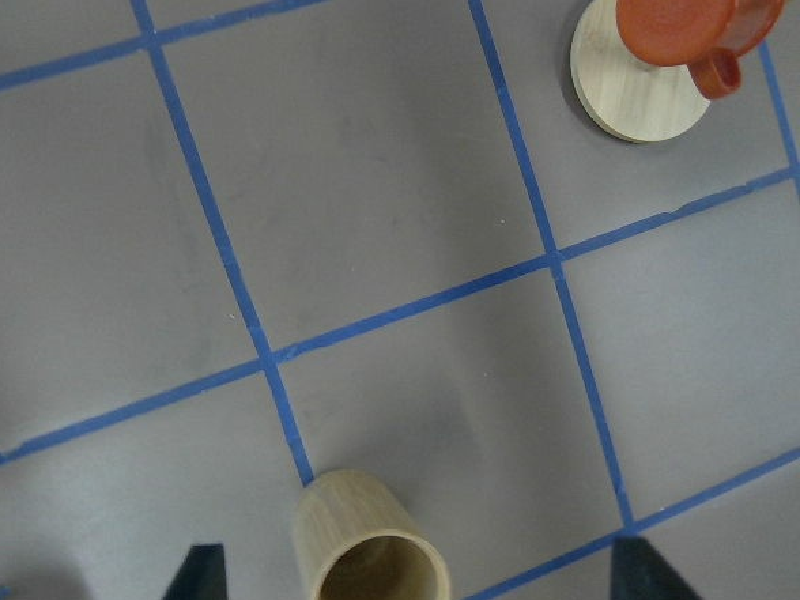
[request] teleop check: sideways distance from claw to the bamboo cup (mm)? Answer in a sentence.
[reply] The left-right offset of the bamboo cup with respect to the end effector is 8 millimetres to the left.
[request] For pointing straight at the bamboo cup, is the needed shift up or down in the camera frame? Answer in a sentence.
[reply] As shown by the wrist cam, the gripper reaches the bamboo cup in aim by moving down.
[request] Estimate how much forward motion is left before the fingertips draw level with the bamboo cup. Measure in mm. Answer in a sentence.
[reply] The approach depth from the fingertips to the bamboo cup is about 274 millimetres.
